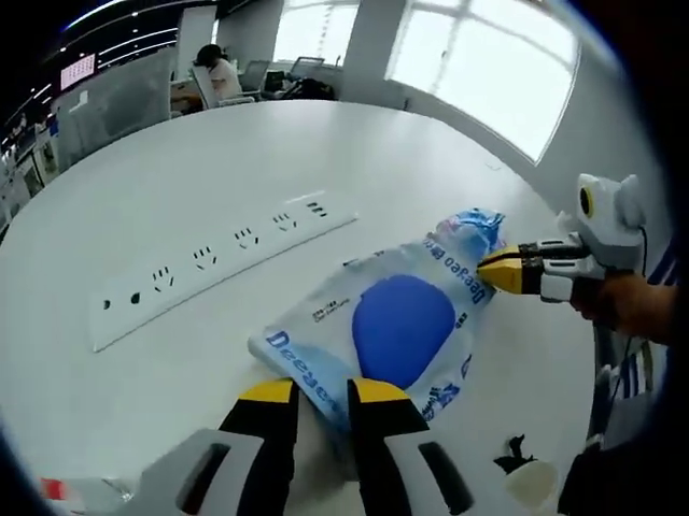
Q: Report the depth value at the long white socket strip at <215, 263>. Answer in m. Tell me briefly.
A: Roughly 0.188 meters from the viewpoint.
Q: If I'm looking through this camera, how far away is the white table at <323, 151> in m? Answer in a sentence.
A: The depth is 0.363 meters.
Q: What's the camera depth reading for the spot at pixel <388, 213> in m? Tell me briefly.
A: Estimated at 0.280 meters.
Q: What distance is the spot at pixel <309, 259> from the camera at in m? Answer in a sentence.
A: I'd estimate 0.211 meters.
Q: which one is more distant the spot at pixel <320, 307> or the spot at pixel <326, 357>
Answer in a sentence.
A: That would be the spot at pixel <320, 307>.
